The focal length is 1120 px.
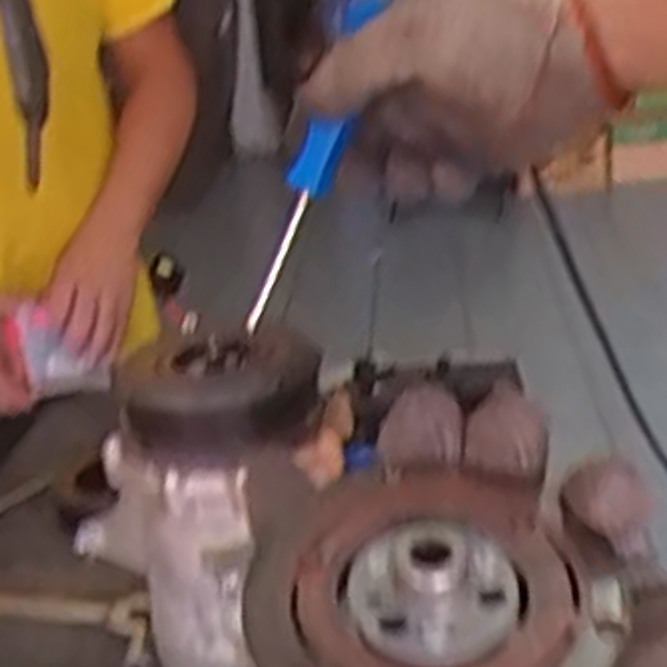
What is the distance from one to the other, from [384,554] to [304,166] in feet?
0.95

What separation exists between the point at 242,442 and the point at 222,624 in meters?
0.11

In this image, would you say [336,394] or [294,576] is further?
[336,394]

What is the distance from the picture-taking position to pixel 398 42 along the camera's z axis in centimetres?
51.0

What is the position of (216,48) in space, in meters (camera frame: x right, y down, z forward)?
(-0.199, -0.482, 1.914)

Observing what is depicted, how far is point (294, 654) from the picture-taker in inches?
11.46

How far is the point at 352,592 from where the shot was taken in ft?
1.00

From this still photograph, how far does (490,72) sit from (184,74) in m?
0.86

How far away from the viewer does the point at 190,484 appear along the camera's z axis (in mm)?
572

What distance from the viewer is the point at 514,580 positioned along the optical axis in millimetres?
302

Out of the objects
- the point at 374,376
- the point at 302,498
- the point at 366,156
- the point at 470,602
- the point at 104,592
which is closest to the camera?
the point at 470,602

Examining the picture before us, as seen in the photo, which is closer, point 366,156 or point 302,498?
point 302,498

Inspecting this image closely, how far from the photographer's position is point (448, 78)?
0.51 m

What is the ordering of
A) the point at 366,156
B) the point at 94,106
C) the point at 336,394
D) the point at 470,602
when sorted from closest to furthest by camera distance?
1. the point at 470,602
2. the point at 366,156
3. the point at 336,394
4. the point at 94,106

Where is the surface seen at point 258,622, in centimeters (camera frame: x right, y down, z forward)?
(-2.0, 7.9, 30.1)

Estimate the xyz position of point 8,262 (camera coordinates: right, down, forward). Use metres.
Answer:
(-0.327, -0.071, 1.119)

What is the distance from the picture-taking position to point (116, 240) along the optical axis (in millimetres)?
1149

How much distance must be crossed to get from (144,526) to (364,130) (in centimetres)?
24.3

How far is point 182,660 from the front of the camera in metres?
0.64

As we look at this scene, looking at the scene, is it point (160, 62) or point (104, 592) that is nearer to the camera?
point (104, 592)

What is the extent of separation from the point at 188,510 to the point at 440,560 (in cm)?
30.4

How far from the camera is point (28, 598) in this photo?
0.75m

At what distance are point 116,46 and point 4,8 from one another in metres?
0.47
